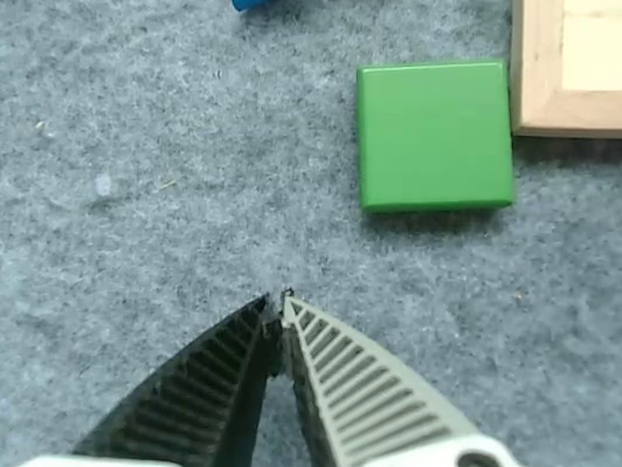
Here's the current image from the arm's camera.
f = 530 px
* **Euclidean distance the surface at (375, 315) to the green square at (436, 135):** 0.046 m
* **sensor-to-green square at (436, 135) distance:** 0.124 m
* **the surface at (55, 409) z distance from camera:** 0.137 m
* **range the surface at (55, 409) to the surface at (505, 111):** 0.134 m
* **the surface at (505, 111) camera depth:** 0.124 m
* **sensor-to-surface at (220, 105) distance:** 0.138 m
